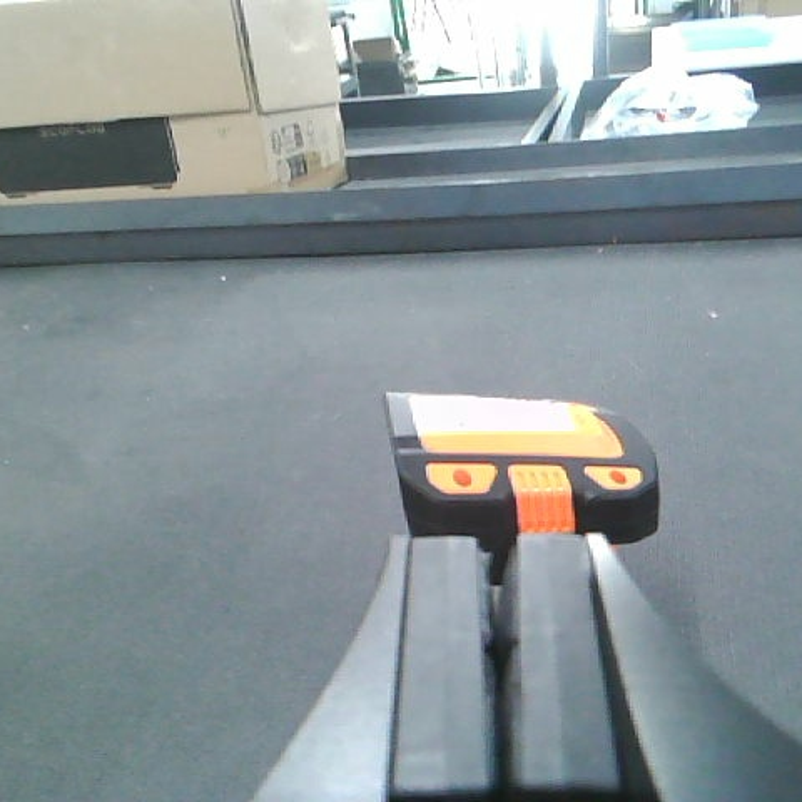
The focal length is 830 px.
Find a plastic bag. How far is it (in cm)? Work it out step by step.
Pixel: (655, 101)
Edges: (603, 104), (753, 93)
Span in pixels = √((753 − 603)² + (104 − 93)²) = 150 px
Actual span ≈ 28.1 cm
Depth = focal length × actual span ÷ span in pixels = 830 × 28.1 ÷ 150 = 155.5 cm
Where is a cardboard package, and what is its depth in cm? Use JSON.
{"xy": [96, 99], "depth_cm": 96.1}
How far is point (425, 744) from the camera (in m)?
0.08
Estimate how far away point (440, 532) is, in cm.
27.5
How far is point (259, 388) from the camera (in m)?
0.71
